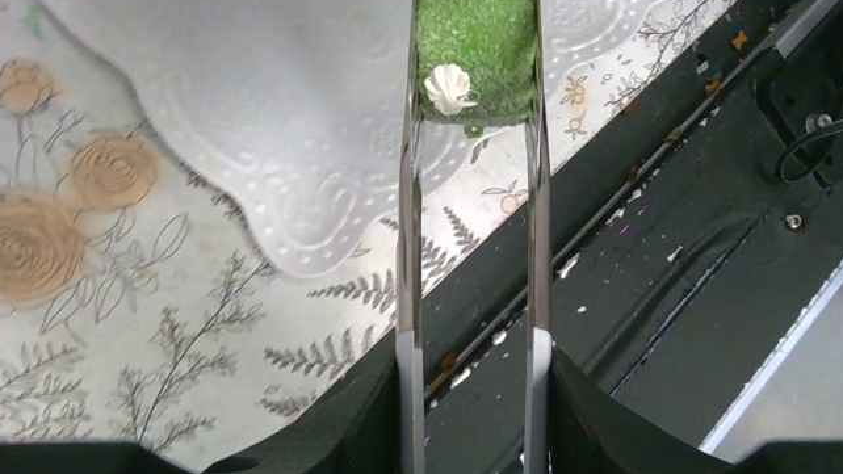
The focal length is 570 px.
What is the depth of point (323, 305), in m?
0.233
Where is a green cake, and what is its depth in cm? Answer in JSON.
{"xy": [485, 16], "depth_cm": 16.0}
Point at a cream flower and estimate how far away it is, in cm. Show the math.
Location: (451, 88)
Edges: (441, 64), (456, 113)
Size in the image = √((456 − 441)² + (113 − 64)²) = 51 px
Real size ≈ 1.4 cm
Distance from the camera = focal length × real size / size in the image = 570 × 1.4 / 51 = 15.6 cm
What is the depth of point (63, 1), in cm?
20.1
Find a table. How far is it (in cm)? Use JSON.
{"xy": [58, 344], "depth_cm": 20.2}
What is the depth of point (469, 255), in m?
0.253
